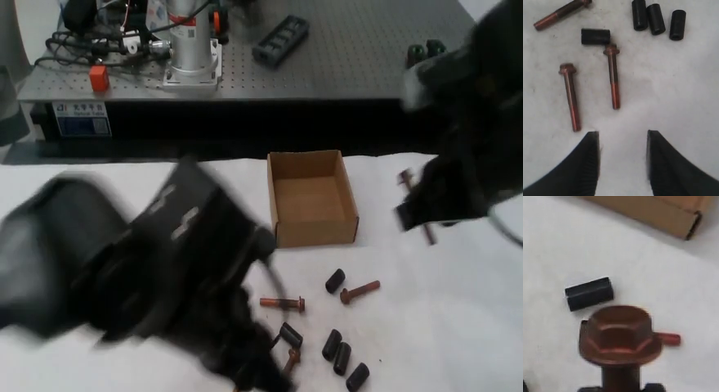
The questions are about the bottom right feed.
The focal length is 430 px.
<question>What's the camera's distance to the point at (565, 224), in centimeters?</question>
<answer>30.5 cm</answer>
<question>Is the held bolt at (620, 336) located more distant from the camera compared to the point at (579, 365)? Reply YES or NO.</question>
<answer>NO</answer>
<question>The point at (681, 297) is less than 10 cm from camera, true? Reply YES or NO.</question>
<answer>NO</answer>
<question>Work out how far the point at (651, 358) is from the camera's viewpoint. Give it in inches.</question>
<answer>3.8 in</answer>
